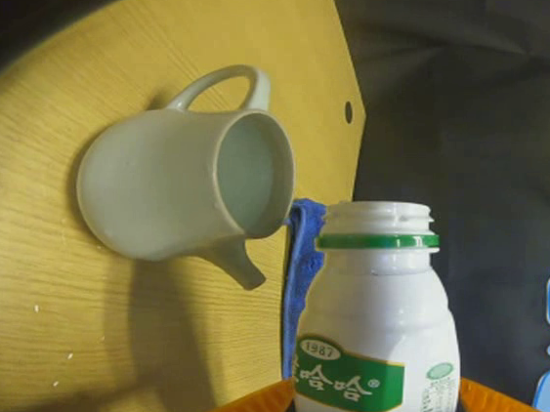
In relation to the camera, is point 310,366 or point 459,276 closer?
point 310,366

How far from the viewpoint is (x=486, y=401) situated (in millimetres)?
66

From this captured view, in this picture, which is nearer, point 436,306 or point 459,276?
point 436,306

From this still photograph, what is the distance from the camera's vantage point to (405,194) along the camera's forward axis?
1.633ft

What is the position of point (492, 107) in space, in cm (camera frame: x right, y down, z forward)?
(43.6, -29.5, 48.4)

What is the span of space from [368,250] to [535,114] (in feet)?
2.284

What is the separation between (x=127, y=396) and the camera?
0.116 m

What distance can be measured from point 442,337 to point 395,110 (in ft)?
2.052

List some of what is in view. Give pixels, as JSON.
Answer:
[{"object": "white teapot", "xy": [179, 189]}, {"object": "white water bottle", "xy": [375, 336]}, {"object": "blue cloth", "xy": [300, 268]}]

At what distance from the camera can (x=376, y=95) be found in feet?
1.952

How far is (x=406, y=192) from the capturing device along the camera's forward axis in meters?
0.499

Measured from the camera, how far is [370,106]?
23.97 inches

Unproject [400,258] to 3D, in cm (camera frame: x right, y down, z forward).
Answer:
(3.6, 1.7, 8.0)

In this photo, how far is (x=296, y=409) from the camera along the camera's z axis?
0.087 m

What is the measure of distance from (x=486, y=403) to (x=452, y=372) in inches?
1.17

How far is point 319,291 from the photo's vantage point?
0.292 ft

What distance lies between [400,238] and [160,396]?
0.175 meters
